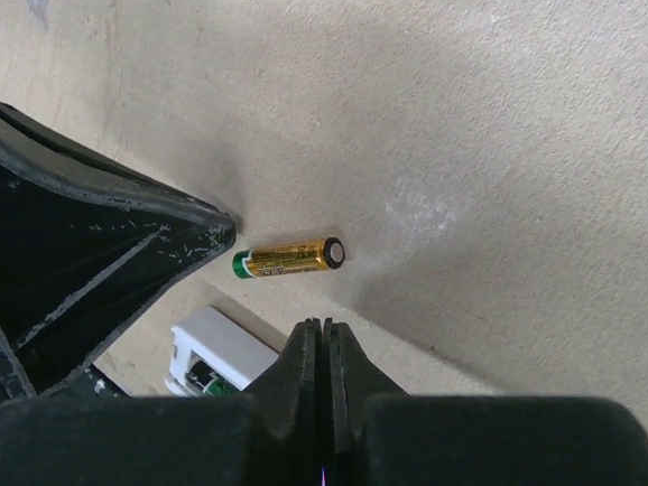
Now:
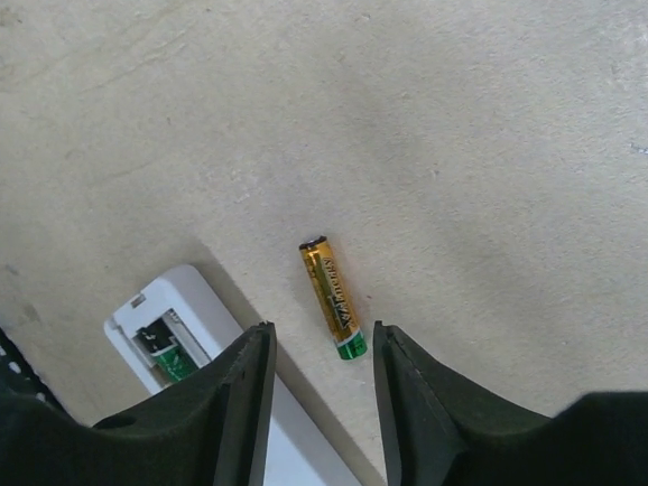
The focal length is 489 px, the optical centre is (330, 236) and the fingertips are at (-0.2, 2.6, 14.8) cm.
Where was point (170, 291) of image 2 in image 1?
[185, 334]
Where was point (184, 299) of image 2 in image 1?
[200, 342]
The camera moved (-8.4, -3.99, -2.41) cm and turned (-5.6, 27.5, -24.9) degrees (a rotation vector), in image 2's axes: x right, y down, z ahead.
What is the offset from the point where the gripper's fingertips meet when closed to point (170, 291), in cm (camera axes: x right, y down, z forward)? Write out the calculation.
Same point in image 1: (185, 334)
Lens distortion: small
With the camera's turn undone = (185, 334) rotated by (5.6, -27.5, 24.9) degrees = (-162, 155)
Parallax in x = -162 - 170 = -332 px
Pixels from centre = -162 - 330 = -492 px
Depth = (focal length · move right - pixels from centre · move ahead) / parallax = (489 · (-8.4) - (-492) · (-2.41)) / (-332) = (-4107.6 - 1185.72) / (-332) = -5293.32 / (-332) = 15.9 cm
Right of the camera = (x - centre x) · depth / focal length = (170 - 330) · 15.9 / 489 = -5.2 cm
Down from the camera = (y - centre y) · depth / focal length = (291 - 236) · 15.9 / 489 = 1.8 cm
From the fingertips = (right, down, depth) - fingertips = (-5.2, 1.8, 15.9) - (-0.2, 2.6, 14.8) = (-5.0, -0.8, 1.1) cm
If I closed now, would that point be between the fingertips? no
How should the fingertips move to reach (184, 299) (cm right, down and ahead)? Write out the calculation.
Same point in image 1: (200, 342)
Lens distortion: small
With the camera's turn undone = (200, 342) rotated by (5.6, -27.5, 24.9) degrees = (-141, 173)
Parallax in x = -141 - 184 = -325 px
Pixels from centre = -141 - 330 = -471 px
Depth = (focal length · move right - pixels from centre · move ahead) / parallax = (489 · (-8.4) - (-471) · (-2.41)) / (-325) = (-4107.6 - 1135.11) / (-325) = -5242.71 / (-325) = 16.1 cm
Right of the camera = (x - centre x) · depth / focal length = (184 - 330) · 16.1 / 489 = -4.8 cm
Down from the camera = (y - centre y) · depth / focal length = (299 - 236) · 16.1 / 489 = 2.1 cm
From the fingertips = (right, down, depth) - fingertips = (-4.8, 2.1, 16.1) - (-0.2, 2.6, 14.8) = (-4.6, -0.5, 1.3) cm
If I closed now, would that point be between the fingertips? maybe
